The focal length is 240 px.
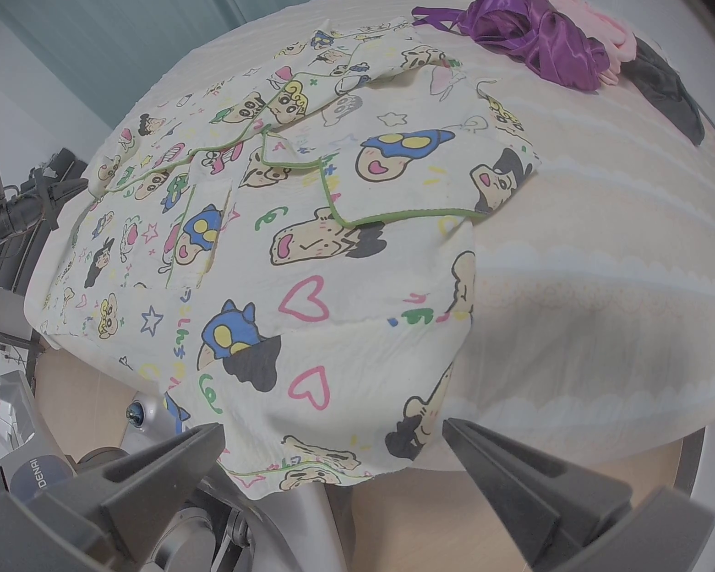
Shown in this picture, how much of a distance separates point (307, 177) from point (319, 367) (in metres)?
0.113

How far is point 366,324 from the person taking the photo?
10.1 cm

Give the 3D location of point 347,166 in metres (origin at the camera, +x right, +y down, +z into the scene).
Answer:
(-0.005, -0.068, 0.131)

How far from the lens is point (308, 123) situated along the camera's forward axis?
18.5cm

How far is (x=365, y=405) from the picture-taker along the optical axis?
101mm

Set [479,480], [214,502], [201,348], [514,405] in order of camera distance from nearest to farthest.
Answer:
1. [479,480]
2. [514,405]
3. [201,348]
4. [214,502]

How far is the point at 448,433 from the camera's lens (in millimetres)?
83

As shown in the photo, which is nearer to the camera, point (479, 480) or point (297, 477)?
point (479, 480)

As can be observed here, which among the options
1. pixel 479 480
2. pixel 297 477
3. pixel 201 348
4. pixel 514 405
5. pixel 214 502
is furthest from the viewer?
pixel 214 502

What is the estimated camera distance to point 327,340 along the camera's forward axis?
10.3cm

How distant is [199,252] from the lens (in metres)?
0.147

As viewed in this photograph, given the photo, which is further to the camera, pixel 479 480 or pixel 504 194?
pixel 504 194

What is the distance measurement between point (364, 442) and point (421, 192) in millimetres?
127

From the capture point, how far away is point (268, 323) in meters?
0.111

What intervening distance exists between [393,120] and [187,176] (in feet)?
0.630

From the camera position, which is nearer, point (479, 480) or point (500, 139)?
point (479, 480)

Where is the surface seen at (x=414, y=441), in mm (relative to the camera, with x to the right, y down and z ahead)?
(29, 72, 99)

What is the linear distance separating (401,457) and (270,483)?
0.105 meters

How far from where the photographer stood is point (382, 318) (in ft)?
0.328

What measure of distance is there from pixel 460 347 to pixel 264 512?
0.352m

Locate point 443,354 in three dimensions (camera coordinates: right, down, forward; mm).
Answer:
(37, 28, 98)

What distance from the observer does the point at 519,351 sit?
0.333 feet

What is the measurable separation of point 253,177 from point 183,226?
0.070m
